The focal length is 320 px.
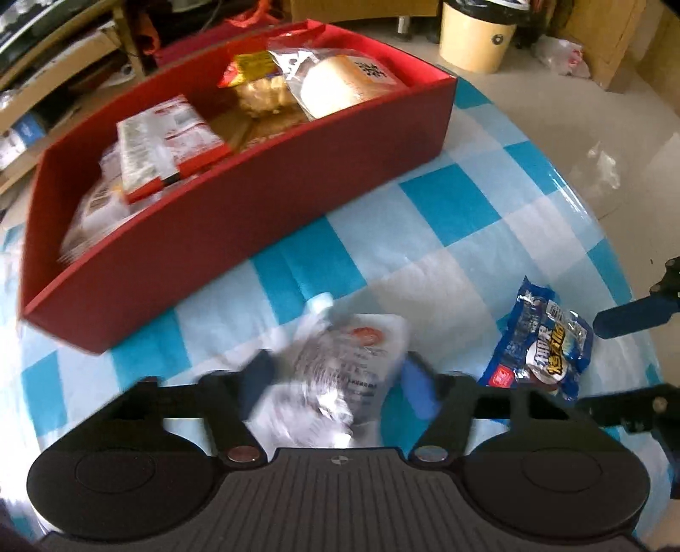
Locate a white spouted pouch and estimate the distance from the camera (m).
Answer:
(340,364), 0.136 m

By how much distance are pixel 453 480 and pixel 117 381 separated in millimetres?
181

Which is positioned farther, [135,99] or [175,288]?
[135,99]

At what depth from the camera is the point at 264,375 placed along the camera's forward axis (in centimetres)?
12.0

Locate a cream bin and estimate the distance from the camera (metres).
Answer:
(475, 33), 0.592 metres

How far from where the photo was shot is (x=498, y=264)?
7.00 inches

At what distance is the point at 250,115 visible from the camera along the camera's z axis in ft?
0.725

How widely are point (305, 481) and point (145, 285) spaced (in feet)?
0.449

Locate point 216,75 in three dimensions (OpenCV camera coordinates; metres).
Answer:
(-0.110, -0.190, 0.225)

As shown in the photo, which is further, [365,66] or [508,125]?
[508,125]

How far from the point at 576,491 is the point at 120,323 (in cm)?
20.4

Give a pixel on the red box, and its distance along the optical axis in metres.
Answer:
(264, 199), 0.153 metres

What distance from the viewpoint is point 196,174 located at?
0.143 metres

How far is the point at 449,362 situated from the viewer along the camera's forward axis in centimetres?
15.5

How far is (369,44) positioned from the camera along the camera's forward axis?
0.194 m

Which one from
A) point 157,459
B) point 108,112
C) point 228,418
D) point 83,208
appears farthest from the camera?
point 108,112

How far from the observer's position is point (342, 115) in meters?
0.139

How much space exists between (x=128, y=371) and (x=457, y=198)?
23.2 centimetres

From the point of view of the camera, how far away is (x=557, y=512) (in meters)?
0.035

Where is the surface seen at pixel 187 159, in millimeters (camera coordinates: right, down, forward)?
(-77, -64, 140)
